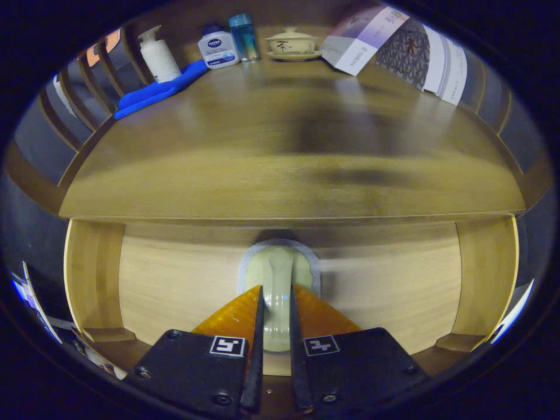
(1) What depth does the camera see pixel (191,170) at (mm)?
Solution: 113mm
(2) Camera-to-countertop at (248,175) range (mm)?
Solution: 105mm
(3) need distance the drawer at (178,286) to the countertop at (248,175)
(Unit: mm)
Solution: 169mm
